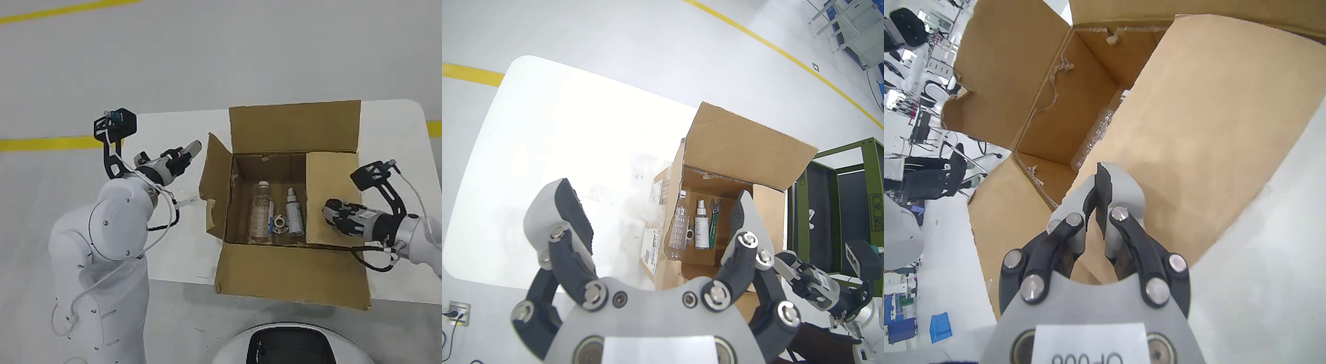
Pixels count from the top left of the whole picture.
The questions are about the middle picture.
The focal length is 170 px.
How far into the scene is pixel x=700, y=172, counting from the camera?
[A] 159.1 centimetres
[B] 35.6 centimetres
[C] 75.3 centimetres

B

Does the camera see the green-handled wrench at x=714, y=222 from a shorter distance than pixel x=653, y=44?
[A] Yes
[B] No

A

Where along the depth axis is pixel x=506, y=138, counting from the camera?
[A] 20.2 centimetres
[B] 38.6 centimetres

B

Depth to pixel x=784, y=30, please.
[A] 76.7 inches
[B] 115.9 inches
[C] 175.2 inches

A

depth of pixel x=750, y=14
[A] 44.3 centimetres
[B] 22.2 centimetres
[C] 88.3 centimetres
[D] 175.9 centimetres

D

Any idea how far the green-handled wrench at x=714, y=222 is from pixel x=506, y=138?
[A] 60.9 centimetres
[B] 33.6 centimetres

A

